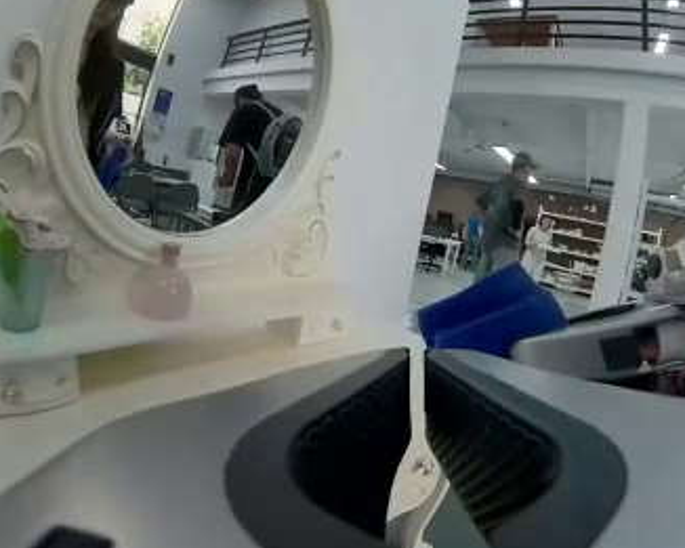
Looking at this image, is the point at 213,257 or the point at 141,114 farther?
the point at 213,257

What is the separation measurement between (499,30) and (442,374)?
12.912 feet

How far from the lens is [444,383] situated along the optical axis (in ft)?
0.319

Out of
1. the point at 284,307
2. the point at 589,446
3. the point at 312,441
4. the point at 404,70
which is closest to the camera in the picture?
the point at 589,446

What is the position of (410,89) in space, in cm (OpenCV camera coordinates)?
(19.2, -57.1, 85.8)

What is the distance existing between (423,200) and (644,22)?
126.03 inches

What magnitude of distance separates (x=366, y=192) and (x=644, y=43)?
130.55 inches

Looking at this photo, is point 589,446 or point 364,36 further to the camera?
point 364,36

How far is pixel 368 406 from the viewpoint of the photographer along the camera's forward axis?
0.306 ft

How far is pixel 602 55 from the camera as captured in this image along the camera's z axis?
173.2 centimetres

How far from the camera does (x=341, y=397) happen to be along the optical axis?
86 millimetres

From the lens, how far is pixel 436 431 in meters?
0.108

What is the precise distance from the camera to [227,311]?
55.2 centimetres

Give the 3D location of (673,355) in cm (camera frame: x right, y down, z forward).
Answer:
(16.7, 5.7, 11.5)

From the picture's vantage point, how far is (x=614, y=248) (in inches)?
78.00

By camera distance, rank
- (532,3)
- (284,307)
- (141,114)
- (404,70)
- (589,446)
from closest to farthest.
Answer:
(589,446) → (141,114) → (284,307) → (404,70) → (532,3)

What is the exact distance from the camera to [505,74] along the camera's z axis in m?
2.402

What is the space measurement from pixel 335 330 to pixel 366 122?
51.5 cm

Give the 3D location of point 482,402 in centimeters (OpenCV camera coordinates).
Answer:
(3.5, 3.6, 7.9)

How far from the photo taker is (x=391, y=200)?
0.981m

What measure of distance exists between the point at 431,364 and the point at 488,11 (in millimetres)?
4058

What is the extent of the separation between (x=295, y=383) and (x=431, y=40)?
1152mm
